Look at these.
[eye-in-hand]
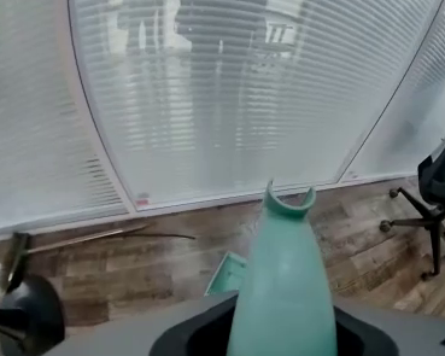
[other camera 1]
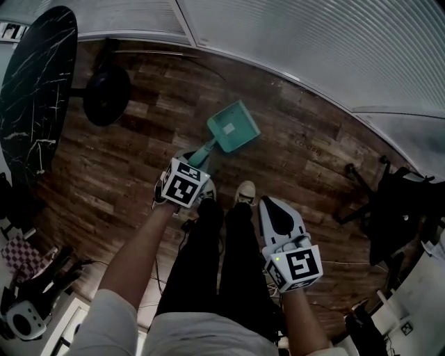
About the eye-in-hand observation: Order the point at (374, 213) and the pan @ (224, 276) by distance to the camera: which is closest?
pan @ (224, 276)
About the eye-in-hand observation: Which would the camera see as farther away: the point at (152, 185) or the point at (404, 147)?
point at (404, 147)
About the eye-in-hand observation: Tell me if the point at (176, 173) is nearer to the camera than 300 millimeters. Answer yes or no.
No
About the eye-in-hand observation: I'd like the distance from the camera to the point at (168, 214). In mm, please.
820
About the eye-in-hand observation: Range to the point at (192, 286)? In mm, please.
605
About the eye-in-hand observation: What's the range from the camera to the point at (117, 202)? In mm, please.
727
